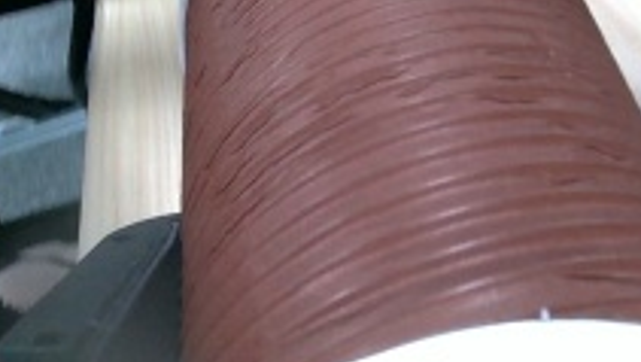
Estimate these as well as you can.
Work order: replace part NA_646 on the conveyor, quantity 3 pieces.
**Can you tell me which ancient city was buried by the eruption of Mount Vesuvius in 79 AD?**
Pompeii was buried by that eruption, along with nearby towns such as Herculaneum.

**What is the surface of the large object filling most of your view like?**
Ridged, with wavy lines and creases

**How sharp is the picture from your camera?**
Rather soft and blurry

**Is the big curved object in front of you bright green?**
No, the big curved object is brown.

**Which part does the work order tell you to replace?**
The work order says to replace part NA_646.

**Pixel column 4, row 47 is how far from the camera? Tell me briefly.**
152.7cm or so.

